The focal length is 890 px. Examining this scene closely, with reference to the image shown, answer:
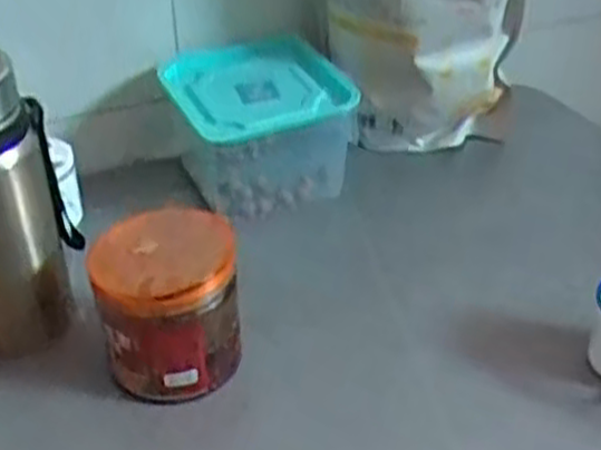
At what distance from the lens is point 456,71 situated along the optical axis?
0.792 meters

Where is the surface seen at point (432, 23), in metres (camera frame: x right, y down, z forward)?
(0.110, -0.168, 0.747)

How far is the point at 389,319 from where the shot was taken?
0.679 meters

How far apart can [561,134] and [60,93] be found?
0.472m

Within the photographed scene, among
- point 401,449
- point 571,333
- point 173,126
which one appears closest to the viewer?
point 401,449

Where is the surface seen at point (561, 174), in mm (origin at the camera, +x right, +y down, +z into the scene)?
(246, -48, 839)

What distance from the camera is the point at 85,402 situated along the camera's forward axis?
626mm

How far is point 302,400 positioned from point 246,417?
0.130ft

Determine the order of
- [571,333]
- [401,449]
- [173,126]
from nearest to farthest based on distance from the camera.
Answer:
1. [401,449]
2. [571,333]
3. [173,126]

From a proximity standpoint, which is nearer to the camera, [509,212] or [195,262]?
[195,262]

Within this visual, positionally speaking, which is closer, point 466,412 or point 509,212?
point 466,412

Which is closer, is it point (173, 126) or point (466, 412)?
point (466, 412)

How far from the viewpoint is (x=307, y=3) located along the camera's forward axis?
0.817 meters

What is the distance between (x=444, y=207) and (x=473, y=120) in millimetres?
88

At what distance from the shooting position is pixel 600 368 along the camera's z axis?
648mm

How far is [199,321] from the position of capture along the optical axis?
590 mm

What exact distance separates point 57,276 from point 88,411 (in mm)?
104

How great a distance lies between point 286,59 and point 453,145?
0.189m

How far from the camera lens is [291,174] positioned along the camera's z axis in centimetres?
80.5

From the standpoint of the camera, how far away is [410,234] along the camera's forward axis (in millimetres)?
777

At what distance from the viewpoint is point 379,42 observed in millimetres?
782

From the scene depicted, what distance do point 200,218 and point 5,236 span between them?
0.439 ft

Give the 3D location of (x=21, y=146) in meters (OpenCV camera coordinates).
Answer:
(-0.186, -0.052, 0.599)
